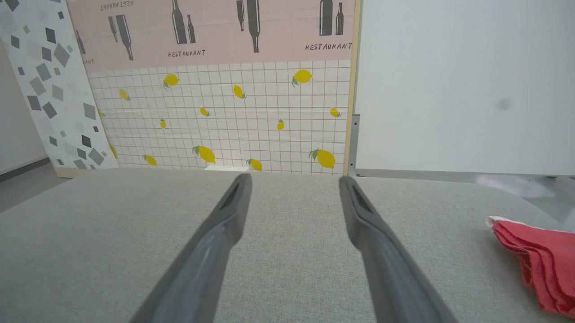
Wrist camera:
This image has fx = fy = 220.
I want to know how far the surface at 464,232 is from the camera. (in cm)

31.2 centimetres

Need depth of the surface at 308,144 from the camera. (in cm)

98.8 centimetres

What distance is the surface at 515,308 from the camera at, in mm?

210 millimetres

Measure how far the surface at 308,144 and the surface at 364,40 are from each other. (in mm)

501 millimetres

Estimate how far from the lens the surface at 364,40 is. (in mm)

936 millimetres

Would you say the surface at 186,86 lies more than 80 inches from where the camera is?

no

